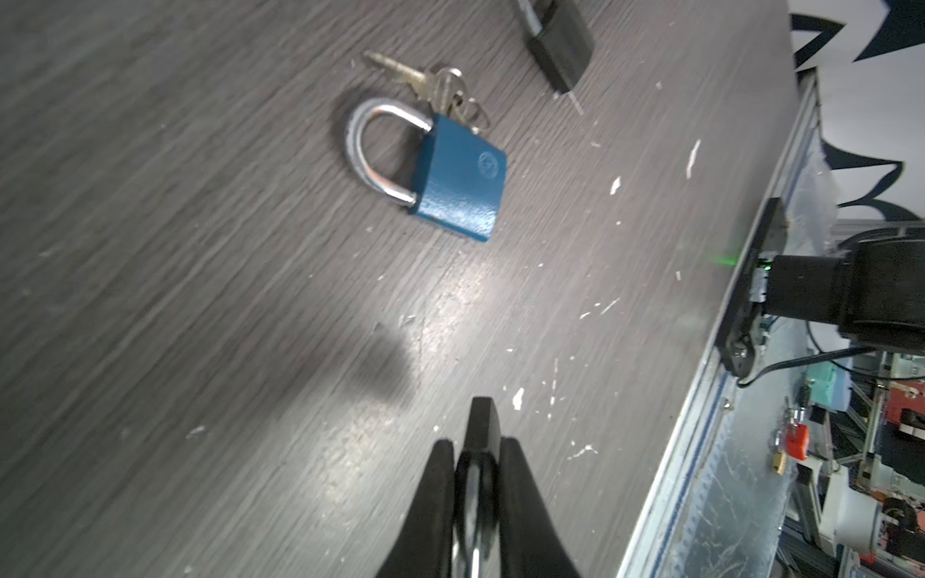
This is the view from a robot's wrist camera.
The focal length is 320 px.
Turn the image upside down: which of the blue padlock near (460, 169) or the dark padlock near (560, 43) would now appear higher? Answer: the blue padlock
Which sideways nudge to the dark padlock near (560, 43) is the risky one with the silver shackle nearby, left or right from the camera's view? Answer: left
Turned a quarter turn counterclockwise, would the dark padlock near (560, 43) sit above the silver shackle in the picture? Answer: yes
